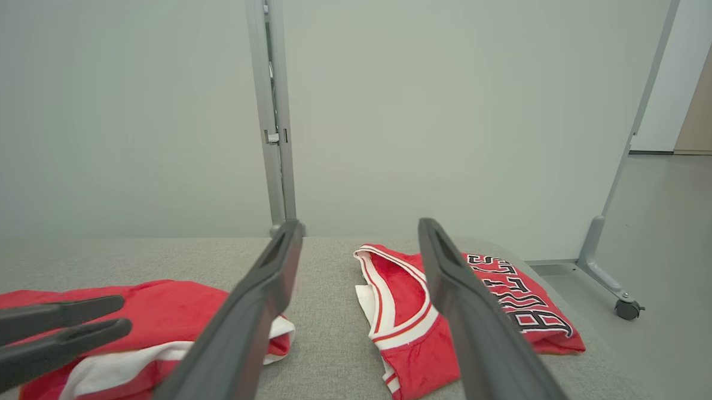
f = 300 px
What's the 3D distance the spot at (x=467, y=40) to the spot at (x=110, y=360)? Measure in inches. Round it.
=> Close to 32 in.
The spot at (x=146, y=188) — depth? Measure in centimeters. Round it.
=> The camera is 74 cm from the spot at (x=146, y=188).
